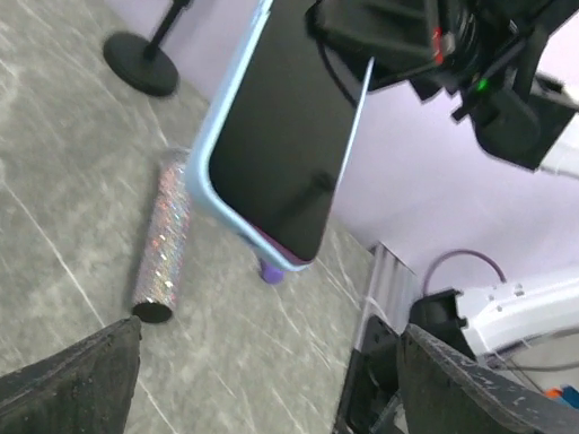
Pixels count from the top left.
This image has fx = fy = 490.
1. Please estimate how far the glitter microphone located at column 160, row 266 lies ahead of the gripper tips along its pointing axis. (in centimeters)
~21.4 cm.
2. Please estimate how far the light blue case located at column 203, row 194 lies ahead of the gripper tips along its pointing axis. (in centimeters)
~5.6 cm.
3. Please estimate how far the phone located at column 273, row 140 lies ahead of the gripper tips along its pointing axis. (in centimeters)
~9.5 cm.
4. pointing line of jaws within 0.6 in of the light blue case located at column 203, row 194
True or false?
False.
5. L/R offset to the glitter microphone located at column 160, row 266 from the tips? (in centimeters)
Left 11.5 cm.
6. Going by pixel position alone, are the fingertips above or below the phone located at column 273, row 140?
Below.
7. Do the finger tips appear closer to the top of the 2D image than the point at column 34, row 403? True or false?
True.
